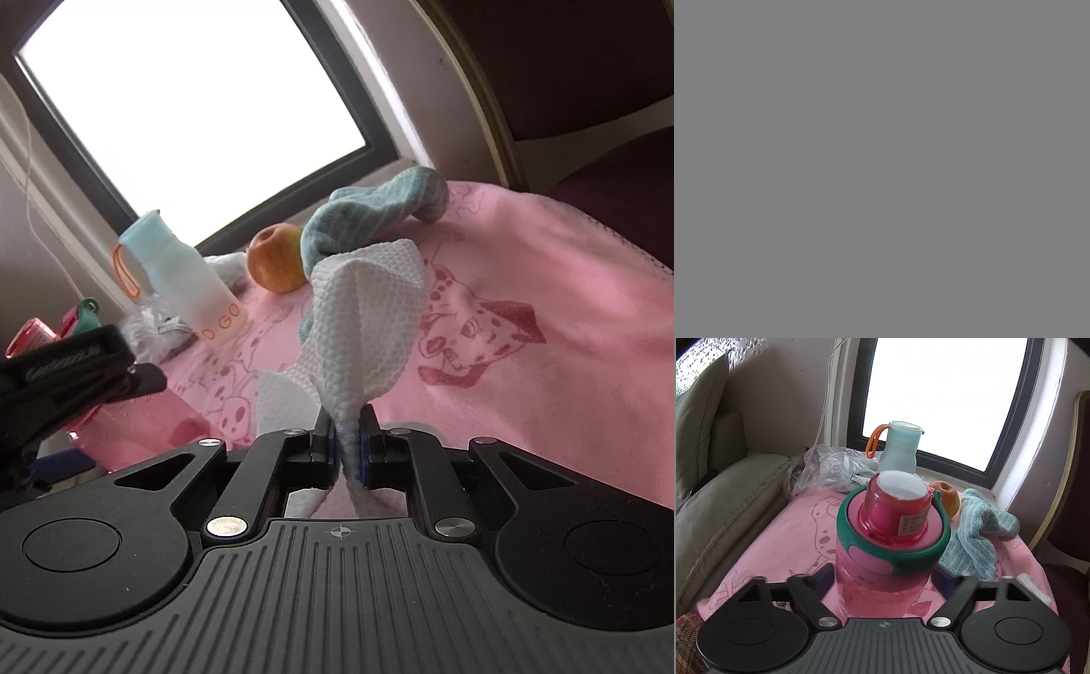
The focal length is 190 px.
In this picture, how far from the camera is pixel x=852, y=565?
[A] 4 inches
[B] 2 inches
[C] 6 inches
[A]
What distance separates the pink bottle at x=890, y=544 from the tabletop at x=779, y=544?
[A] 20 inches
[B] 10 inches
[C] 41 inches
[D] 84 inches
[B]
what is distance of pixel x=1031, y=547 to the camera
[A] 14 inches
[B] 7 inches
[A]
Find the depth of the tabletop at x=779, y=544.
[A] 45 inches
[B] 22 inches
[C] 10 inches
[C]
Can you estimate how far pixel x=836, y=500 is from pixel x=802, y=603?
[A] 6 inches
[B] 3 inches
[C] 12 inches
[C]
